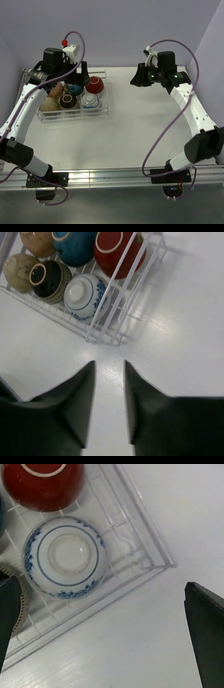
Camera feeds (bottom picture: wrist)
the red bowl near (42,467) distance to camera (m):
0.330
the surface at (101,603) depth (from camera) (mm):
453
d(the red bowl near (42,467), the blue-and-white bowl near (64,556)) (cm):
10.9
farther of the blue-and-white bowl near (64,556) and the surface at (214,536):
surface at (214,536)
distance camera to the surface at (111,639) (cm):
45.6
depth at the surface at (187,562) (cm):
48.5
